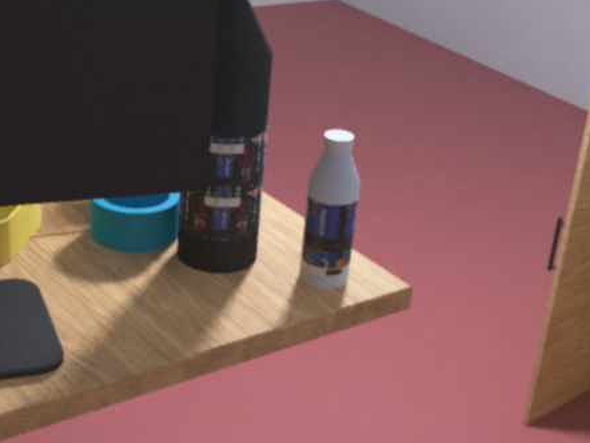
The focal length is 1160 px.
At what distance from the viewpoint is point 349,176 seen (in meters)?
1.179

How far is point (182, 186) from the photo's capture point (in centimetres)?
109.1

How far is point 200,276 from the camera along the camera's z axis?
1.222 m

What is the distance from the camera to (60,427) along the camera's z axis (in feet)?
8.157

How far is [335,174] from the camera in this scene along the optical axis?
3.853ft

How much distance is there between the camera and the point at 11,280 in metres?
1.160

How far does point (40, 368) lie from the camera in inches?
40.38
